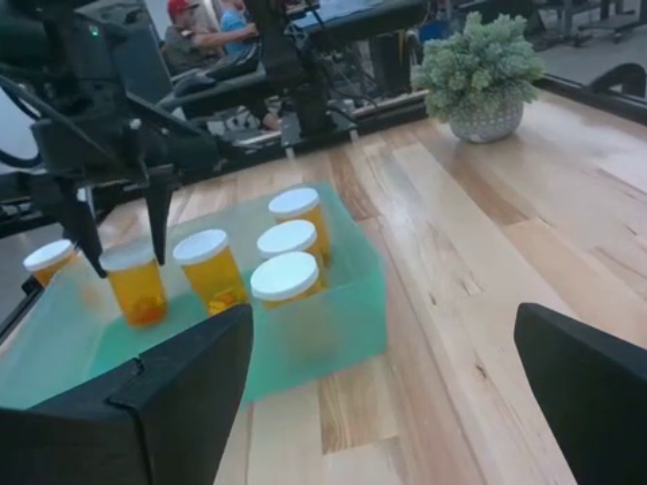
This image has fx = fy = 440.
How far is it from the point at [568, 270] over to the point at [66, 345]? (in m) Tell me briefly. Answer: Estimated: 0.391 meters.
How far is it from the point at [0, 212] over to the point at [638, 92]? (in m) Tell me briefly. Answer: Estimated: 1.013 meters.
How far is it from the point at [285, 248] over to the point at [31, 182]? (in m) Tell me briefly. Answer: Estimated: 0.204 meters.
How far off is the point at [638, 92] from whoever took this picture? (in m) Tell me briefly. Answer: It's 0.562 meters away.
Does the gap between the lens and the point at [66, 345] exceed 0.2 meters? (yes/no) Answer: Yes.
which of the point at [568, 270] and the point at [0, 212] does the camera see from farther away
Tell me briefly. Answer: That would be the point at [0, 212].
